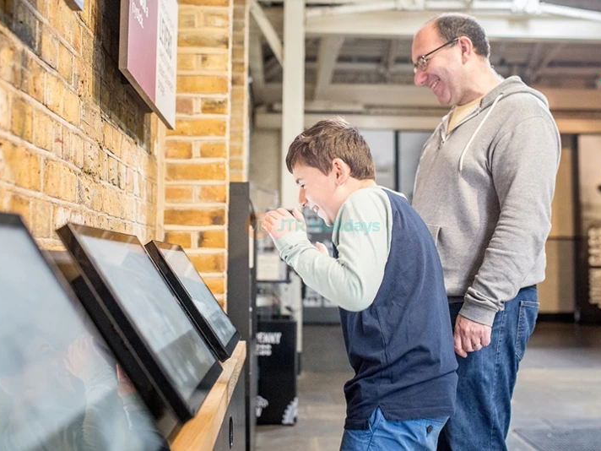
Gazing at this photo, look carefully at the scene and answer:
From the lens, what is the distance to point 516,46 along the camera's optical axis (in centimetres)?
761

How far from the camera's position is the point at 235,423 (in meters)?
1.42

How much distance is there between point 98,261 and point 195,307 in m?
0.53

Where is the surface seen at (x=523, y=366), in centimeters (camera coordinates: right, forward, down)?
(197, 530, 125)

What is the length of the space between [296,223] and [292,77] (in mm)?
4125

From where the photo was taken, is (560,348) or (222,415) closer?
(222,415)

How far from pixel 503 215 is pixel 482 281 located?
0.60ft

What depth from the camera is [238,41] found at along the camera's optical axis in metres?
3.96

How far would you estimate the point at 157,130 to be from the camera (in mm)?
2090

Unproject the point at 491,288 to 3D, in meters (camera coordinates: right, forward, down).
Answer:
(0.46, 1.44, 0.15)

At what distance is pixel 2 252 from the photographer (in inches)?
25.2

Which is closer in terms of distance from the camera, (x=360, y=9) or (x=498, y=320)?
(x=498, y=320)

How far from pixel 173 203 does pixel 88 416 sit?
1544 mm

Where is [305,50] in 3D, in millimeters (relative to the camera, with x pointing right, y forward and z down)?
(73, 7961, -2304)

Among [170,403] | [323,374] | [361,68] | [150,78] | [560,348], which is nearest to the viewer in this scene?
[170,403]

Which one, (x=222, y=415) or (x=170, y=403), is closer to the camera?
(x=170, y=403)

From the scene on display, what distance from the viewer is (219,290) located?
7.28 ft

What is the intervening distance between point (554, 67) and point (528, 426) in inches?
254

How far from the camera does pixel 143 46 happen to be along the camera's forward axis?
4.93 ft

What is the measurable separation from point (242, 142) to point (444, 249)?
253cm

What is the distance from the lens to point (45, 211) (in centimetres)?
102

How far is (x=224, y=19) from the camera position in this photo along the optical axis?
2191 millimetres

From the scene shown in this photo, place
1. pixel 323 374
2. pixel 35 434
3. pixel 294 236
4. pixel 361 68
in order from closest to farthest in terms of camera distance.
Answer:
1. pixel 35 434
2. pixel 294 236
3. pixel 323 374
4. pixel 361 68
